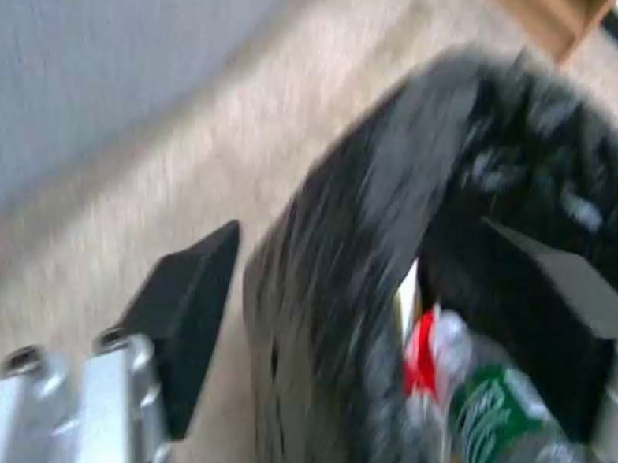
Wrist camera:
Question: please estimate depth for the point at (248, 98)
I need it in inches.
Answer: 19.7 inches

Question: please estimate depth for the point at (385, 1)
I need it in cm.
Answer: 69.7 centimeters

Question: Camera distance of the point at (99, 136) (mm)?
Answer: 392 millimeters

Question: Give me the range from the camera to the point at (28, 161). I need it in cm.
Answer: 33.9 centimeters

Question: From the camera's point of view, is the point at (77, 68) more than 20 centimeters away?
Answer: yes

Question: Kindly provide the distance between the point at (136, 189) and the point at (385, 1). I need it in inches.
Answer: 20.3 inches

